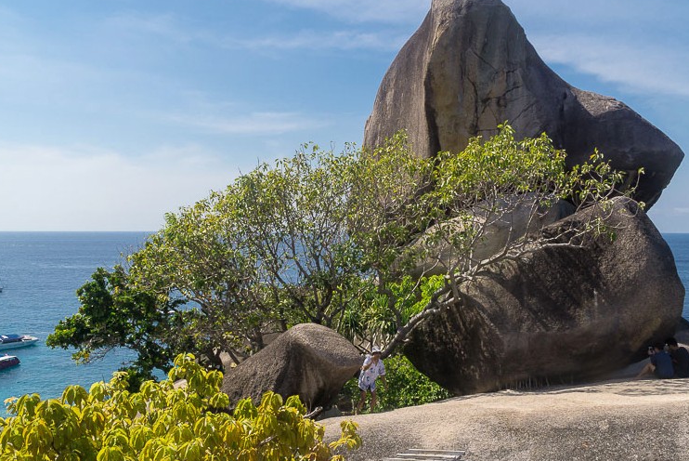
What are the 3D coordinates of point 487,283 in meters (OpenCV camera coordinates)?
(3.19, 1.20, 15.25)

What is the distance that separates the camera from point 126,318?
19.0 metres

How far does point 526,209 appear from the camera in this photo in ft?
59.7

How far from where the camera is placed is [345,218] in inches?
673

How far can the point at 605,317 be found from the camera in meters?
14.6

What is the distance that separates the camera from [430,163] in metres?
17.2

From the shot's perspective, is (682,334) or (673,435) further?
(682,334)

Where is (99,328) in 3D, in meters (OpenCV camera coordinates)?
(-6.84, 2.74, 18.84)

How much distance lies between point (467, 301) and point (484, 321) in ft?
2.00

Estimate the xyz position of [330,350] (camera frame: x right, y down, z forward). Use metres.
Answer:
(-0.28, 2.32, 13.07)

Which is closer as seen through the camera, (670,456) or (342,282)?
(670,456)

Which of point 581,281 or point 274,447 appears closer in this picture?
point 274,447

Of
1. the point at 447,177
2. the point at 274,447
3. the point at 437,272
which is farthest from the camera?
the point at 437,272

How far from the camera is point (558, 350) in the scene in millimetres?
14548

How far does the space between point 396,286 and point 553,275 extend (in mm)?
3885

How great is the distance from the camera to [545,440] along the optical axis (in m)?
9.65

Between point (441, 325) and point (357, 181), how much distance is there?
4.09 m

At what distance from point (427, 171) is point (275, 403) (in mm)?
11230

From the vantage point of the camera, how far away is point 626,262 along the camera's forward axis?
14.8 m

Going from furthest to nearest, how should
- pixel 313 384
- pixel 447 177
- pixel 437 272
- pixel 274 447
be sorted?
1. pixel 437 272
2. pixel 447 177
3. pixel 313 384
4. pixel 274 447

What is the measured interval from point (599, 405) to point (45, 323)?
72341mm

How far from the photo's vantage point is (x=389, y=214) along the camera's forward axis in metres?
17.6

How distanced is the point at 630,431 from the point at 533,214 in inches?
264
